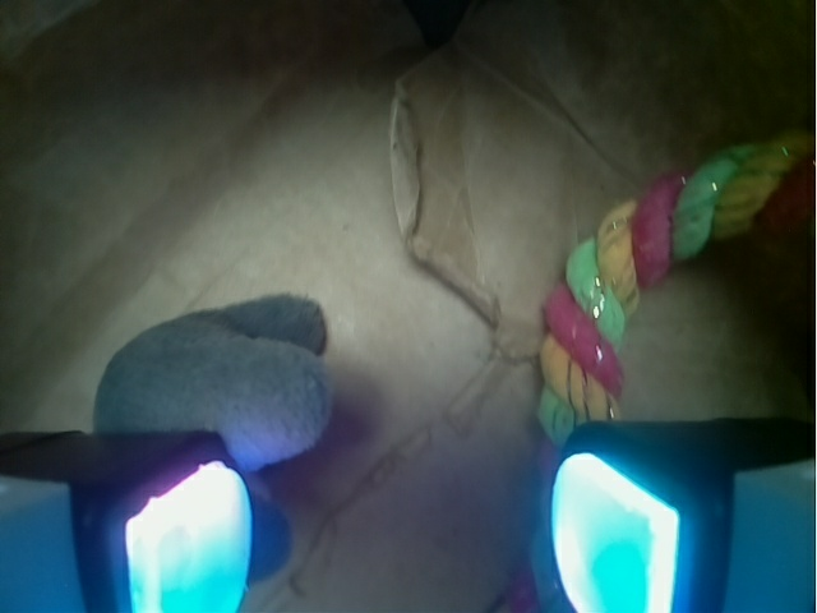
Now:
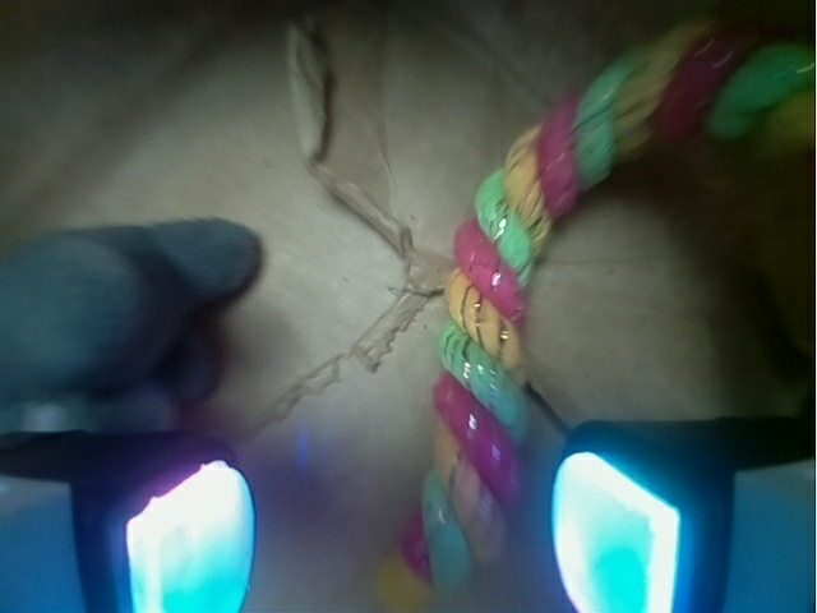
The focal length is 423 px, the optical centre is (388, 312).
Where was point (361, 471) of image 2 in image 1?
[459, 535]
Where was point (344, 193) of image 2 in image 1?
[435, 263]
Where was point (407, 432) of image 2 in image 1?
[501, 494]
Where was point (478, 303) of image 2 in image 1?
[583, 379]
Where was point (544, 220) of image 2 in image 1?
[636, 293]
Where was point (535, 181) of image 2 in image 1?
[631, 259]
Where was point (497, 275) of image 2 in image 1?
[599, 350]
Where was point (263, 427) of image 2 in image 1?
[360, 496]
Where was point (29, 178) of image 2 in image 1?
[96, 245]
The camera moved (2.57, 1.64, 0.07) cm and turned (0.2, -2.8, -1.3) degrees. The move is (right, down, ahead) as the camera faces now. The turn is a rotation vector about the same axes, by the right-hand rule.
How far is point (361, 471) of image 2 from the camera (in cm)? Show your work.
Match in image 1: (459, 535)
Lens distortion: small
With the camera's turn undone = (459, 535) rotated by (-0.2, 2.8, 1.3) degrees = (475, 541)
Shift in x = 475 - 361 = 114 px
Pixels from centre = 475 - 388 = 87 px
Depth = (focal length * move right - pixels from centre * move ahead) / shift = (423 * 2.57 - 87 * 0.07) / 114 = (1087.11 - 6.09) / 114 = 1081.02 / 114 = 9.5 cm
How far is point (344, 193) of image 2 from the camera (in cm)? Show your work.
Match in image 1: (435, 263)
Lens distortion: small
With the camera's turn undone = (435, 263) rotated by (-0.2, 2.8, 1.3) degrees = (457, 265)
Shift in x = 457 - 344 = 113 px
Pixels from centre = 457 - 388 = 69 px
Depth = (focal length * move right - pixels from centre * move ahead) / shift = (423 * 2.57 - 69 * 0.07) / 113 = (1087.11 - 4.83) / 113 = 1082.28 / 113 = 9.6 cm
